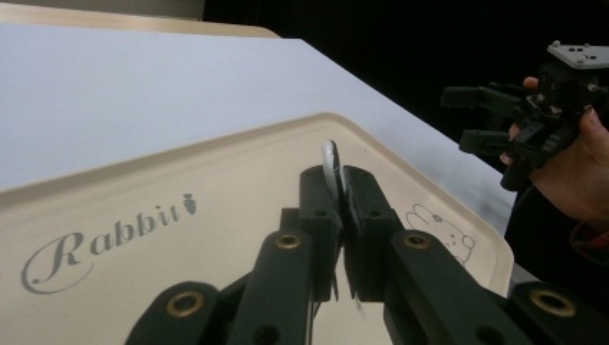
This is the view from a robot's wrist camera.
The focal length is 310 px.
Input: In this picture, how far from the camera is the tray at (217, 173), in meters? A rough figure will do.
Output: 0.26 m.
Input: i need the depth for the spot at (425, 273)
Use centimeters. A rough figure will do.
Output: 6 cm.
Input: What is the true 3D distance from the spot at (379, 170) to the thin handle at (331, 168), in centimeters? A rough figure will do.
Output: 28 cm.
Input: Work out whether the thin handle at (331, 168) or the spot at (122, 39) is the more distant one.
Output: The spot at (122, 39).
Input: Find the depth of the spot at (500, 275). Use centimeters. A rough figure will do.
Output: 29 cm.
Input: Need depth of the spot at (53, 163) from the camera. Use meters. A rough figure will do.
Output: 0.21 m.
